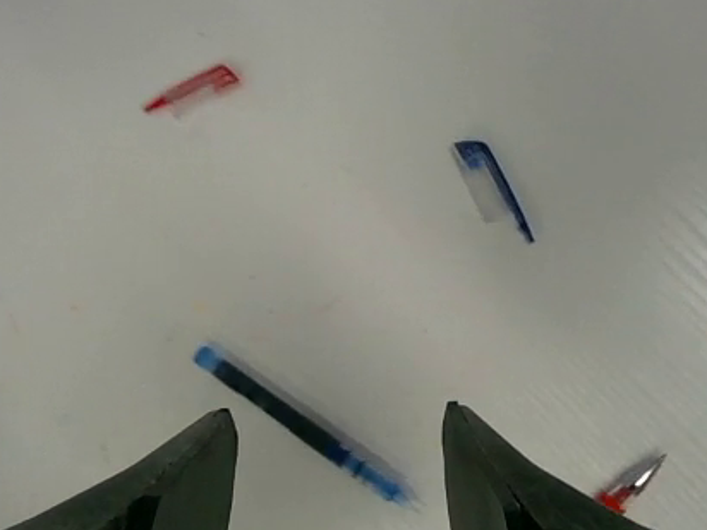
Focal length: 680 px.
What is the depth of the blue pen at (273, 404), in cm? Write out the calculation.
Physical span ≈ 11.7 cm
Edge pixels: (199, 350), (407, 502)
Span in pixels = √((407 − 199)² + (502 − 350)²) = 258 px
Depth = focal length × physical span / span in pixels = 680 × 11.7 / 258 = 30.8 cm
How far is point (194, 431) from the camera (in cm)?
12.4
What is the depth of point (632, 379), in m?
0.258
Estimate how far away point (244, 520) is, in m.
0.311
